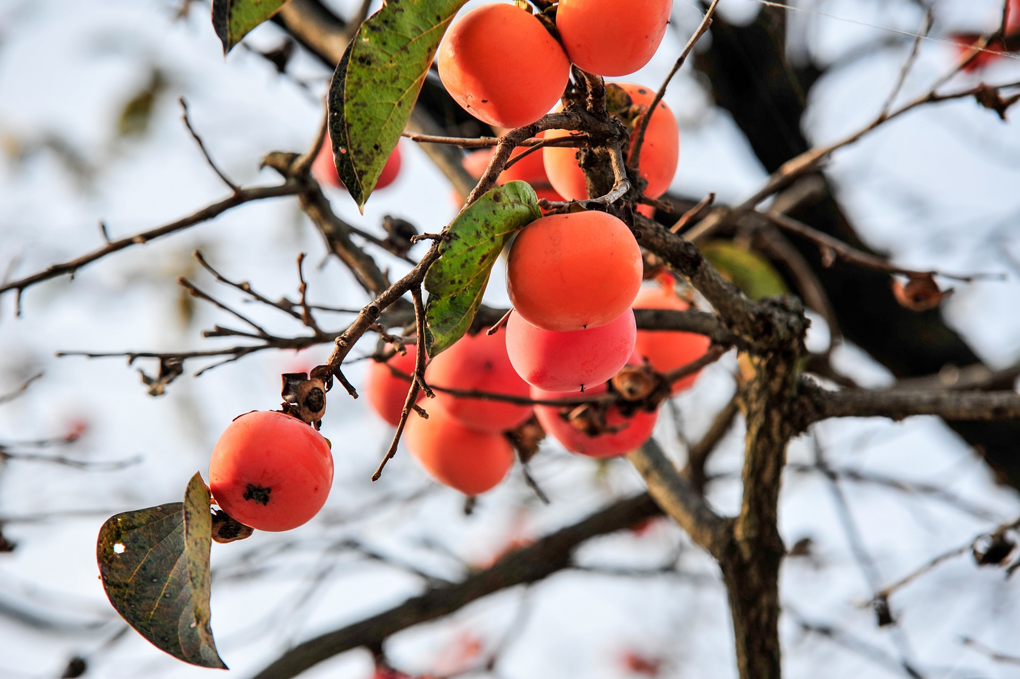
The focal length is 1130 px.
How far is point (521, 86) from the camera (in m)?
0.52
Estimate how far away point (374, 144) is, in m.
0.50
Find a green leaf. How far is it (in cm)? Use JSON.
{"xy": [163, 574], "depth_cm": 52.4}
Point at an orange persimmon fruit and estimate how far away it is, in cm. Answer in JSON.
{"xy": [270, 471], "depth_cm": 53.4}
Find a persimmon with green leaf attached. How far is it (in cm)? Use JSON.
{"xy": [574, 270], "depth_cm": 49.5}
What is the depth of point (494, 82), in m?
0.51
